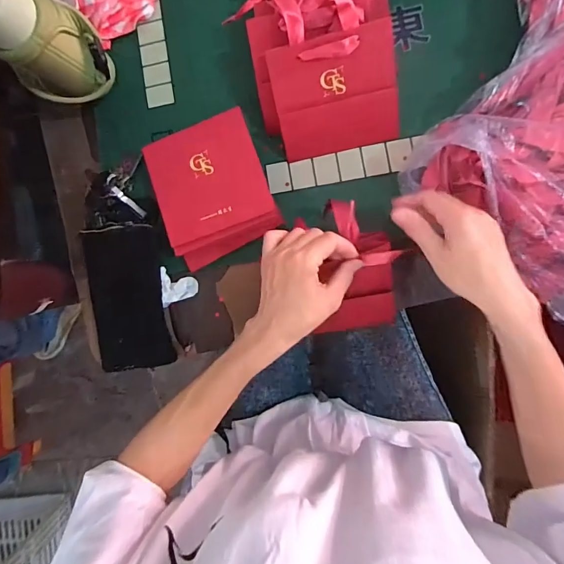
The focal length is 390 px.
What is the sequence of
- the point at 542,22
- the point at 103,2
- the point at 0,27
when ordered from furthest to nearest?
the point at 103,2
the point at 542,22
the point at 0,27

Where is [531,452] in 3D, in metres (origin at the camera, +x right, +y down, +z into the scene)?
(0.225, 0.150, 0.413)

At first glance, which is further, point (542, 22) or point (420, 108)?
point (420, 108)

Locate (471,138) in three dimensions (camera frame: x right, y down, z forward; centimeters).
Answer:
(18.7, -14.7, 39.8)

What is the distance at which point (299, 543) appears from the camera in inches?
11.39

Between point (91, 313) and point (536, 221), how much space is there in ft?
1.76

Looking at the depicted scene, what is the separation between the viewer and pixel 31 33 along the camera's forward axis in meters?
0.35

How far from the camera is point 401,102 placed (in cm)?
48.9

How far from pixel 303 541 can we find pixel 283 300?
178mm

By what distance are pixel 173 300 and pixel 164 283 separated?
2.5 cm

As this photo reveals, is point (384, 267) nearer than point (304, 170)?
Yes

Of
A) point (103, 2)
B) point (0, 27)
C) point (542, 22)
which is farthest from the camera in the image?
point (103, 2)

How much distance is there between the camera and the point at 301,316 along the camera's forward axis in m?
0.38

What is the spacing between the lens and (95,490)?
372 millimetres

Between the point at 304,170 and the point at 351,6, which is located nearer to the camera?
the point at 351,6

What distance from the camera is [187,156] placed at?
0.47 metres

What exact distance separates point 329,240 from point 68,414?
3.243 ft

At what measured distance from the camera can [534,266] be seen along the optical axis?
42.4 centimetres

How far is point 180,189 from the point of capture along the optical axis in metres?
0.48

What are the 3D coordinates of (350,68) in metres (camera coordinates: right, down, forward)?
(0.077, -0.246, 0.427)

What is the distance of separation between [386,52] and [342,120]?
3.38 inches

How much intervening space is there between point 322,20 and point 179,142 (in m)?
0.22

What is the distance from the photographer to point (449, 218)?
0.38 m
